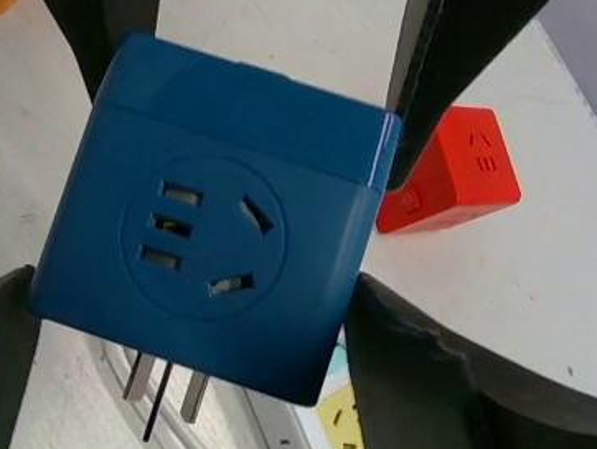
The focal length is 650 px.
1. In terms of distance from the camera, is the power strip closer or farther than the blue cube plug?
Farther.
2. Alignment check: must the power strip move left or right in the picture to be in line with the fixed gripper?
Left.
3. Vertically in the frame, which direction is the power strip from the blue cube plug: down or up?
Down.
